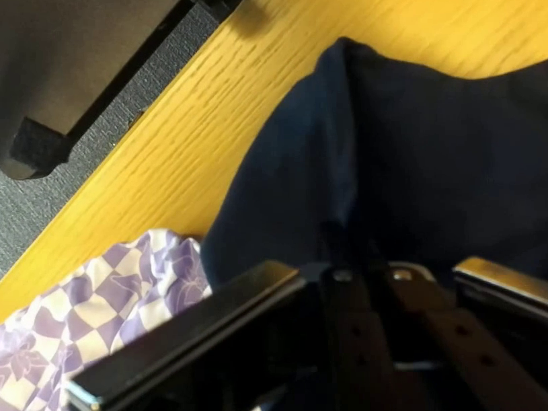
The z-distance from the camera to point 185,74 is 10 inches.
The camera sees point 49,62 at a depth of 11 inches.
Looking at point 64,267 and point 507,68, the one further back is point 64,267.
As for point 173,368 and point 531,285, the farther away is point 531,285.
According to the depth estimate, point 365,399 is 3 inches from the camera.
